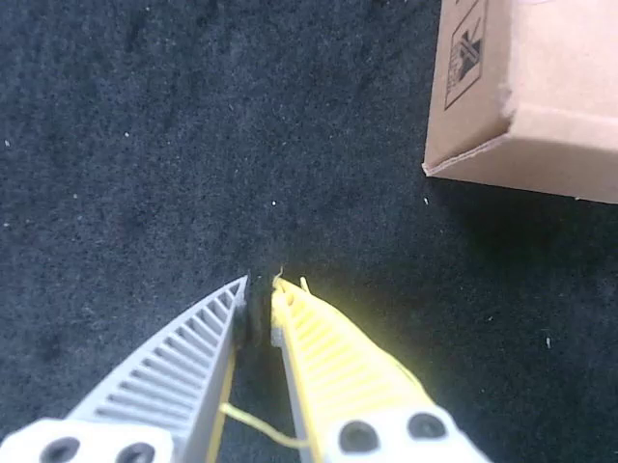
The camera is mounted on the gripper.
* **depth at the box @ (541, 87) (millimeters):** 87
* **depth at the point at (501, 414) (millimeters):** 131
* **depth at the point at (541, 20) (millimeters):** 88
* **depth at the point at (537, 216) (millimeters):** 140
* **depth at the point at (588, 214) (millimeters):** 141
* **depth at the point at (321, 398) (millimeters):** 84
